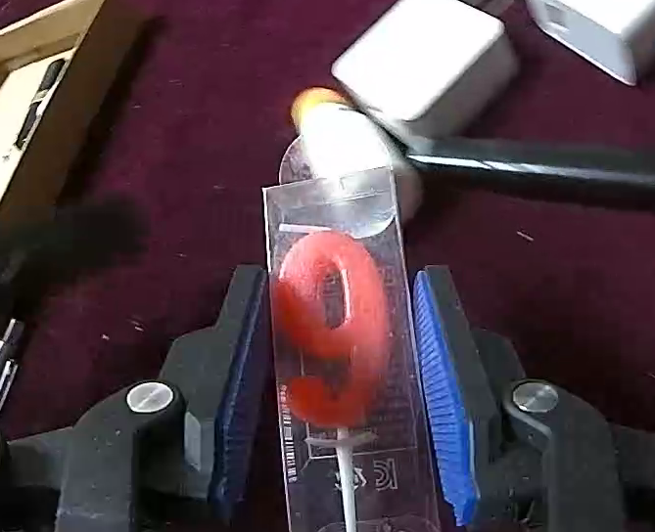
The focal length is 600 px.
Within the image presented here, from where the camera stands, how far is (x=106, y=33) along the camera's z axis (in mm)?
332

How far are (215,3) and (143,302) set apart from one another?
0.607 feet

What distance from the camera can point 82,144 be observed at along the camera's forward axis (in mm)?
326

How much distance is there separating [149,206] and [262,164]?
0.208 feet

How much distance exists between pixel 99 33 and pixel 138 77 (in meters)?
0.040

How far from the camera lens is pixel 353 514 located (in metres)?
0.110

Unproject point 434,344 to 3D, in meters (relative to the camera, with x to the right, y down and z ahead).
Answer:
(0.018, 0.014, 0.101)

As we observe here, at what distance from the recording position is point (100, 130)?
1.063 ft

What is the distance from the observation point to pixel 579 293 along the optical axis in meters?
0.157

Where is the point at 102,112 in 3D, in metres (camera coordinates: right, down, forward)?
(-0.134, -0.086, 0.332)

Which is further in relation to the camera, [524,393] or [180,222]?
[180,222]

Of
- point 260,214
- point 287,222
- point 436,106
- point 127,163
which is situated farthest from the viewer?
point 127,163

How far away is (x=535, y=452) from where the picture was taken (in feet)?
0.253

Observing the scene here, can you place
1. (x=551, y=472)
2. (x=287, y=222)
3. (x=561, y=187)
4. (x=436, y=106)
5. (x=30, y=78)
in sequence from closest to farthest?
1. (x=551, y=472)
2. (x=287, y=222)
3. (x=561, y=187)
4. (x=436, y=106)
5. (x=30, y=78)

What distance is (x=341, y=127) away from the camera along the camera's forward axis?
0.193 meters

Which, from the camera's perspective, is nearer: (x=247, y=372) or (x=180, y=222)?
(x=247, y=372)

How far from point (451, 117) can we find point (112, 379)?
0.548 ft

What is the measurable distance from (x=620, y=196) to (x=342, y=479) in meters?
0.105

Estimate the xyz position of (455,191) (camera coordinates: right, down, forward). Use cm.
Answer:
(4.1, -2.4, 19.1)

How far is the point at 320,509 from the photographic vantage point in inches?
4.41

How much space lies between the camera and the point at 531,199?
17.6 centimetres

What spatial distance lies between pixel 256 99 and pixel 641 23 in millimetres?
169

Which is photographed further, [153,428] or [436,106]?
[436,106]
